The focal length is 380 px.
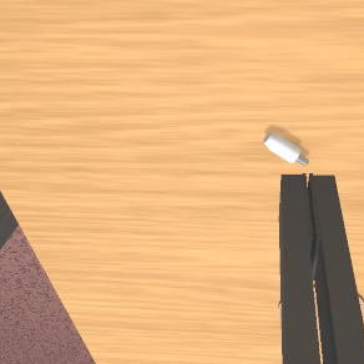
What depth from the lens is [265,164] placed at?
0.885ft

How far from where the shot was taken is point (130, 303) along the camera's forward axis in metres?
0.430

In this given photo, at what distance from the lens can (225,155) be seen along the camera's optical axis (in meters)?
0.272

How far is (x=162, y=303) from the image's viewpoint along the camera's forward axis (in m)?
0.420

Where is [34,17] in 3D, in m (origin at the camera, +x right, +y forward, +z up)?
(-0.084, 0.234, 0.097)

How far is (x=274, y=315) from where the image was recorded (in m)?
0.401

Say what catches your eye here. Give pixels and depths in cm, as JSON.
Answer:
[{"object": "plug", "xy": [284, 148], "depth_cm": 24.4}]

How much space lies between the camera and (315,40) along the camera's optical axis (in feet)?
0.661

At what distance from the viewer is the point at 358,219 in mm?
288

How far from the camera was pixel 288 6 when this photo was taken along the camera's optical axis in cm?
19.3
